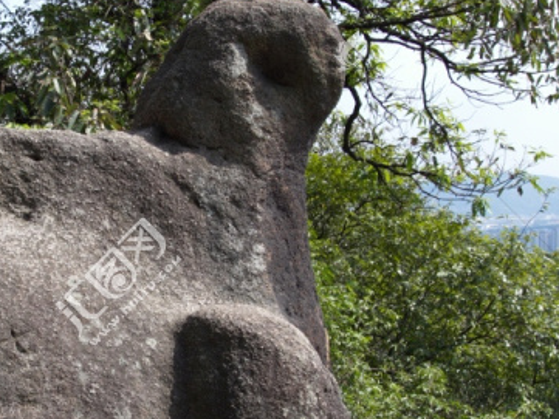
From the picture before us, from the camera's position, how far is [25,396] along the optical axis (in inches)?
108

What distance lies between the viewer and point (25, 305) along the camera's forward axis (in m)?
2.87

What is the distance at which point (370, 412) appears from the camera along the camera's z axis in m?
6.53

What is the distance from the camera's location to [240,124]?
3.67 meters

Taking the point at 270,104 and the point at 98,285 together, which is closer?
the point at 98,285

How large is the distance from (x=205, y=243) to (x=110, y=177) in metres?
0.41

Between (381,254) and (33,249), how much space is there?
7.33 m

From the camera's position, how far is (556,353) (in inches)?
377

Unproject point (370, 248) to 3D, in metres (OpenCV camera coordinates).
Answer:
(0.90, 0.40, 10.26)

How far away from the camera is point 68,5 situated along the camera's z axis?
27.2 ft

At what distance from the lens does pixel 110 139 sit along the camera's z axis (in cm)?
340

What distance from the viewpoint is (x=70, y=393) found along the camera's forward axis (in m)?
2.81

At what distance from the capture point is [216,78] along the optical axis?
367 centimetres

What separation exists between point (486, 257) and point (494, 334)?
767mm

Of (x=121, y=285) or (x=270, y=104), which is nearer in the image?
(x=121, y=285)

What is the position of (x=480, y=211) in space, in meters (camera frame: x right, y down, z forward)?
(1.94, 0.03, 10.13)

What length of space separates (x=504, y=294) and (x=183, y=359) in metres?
7.32

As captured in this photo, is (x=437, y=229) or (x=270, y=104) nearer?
(x=270, y=104)

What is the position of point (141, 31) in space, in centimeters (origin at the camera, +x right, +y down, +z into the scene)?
(-103, -132, 737)

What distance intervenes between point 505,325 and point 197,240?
703 cm

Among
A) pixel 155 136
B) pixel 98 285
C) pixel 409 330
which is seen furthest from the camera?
pixel 409 330

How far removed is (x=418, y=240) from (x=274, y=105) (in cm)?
653

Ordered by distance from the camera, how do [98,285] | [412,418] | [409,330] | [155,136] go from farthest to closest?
[409,330], [412,418], [155,136], [98,285]
